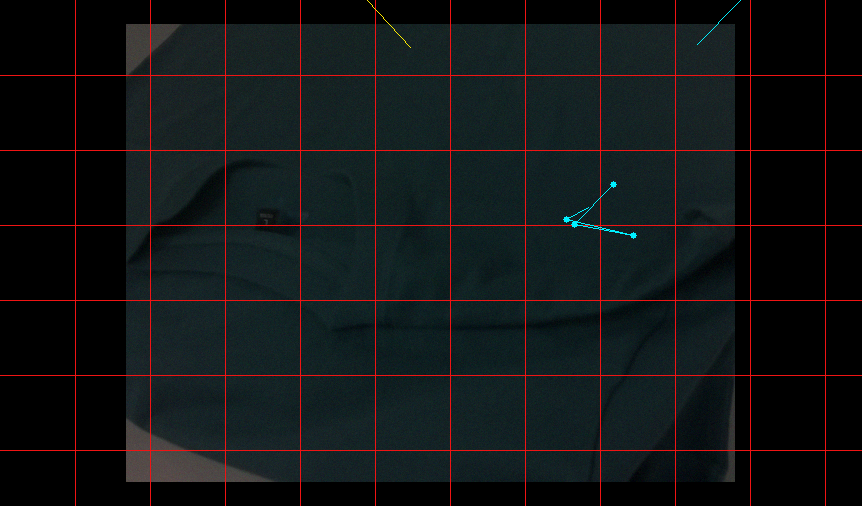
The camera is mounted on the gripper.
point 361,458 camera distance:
245 millimetres
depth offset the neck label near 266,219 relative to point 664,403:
137 millimetres
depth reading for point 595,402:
231 millimetres
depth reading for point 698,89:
343 millimetres
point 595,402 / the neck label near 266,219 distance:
229 millimetres
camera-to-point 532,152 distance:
344 millimetres
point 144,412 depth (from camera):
293 millimetres
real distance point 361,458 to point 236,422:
70 millimetres
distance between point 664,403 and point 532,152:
170 millimetres
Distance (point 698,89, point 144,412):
352 millimetres
